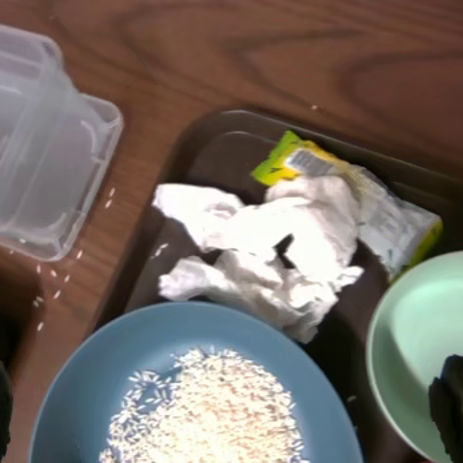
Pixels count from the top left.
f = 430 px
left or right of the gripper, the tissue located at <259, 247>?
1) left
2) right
2) right
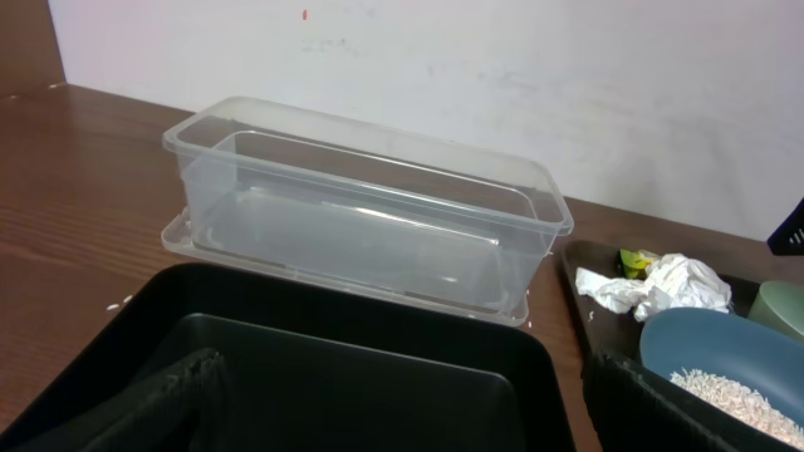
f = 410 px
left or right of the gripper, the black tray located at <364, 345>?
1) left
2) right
1) left
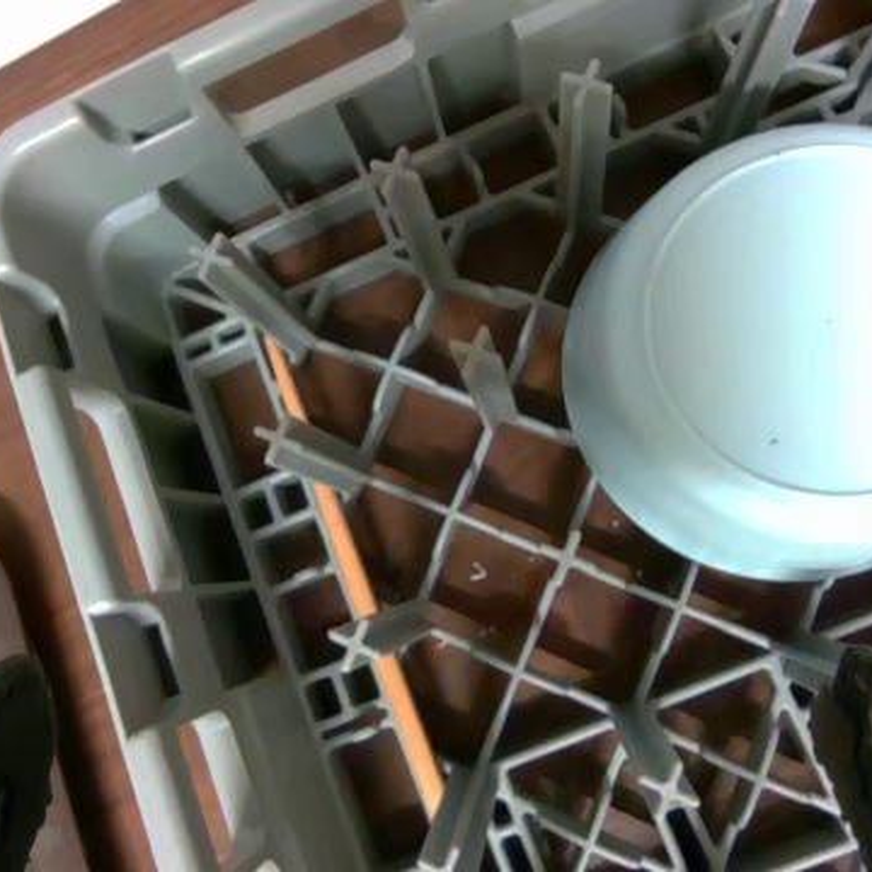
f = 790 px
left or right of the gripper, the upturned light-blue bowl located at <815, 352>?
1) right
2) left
1) right
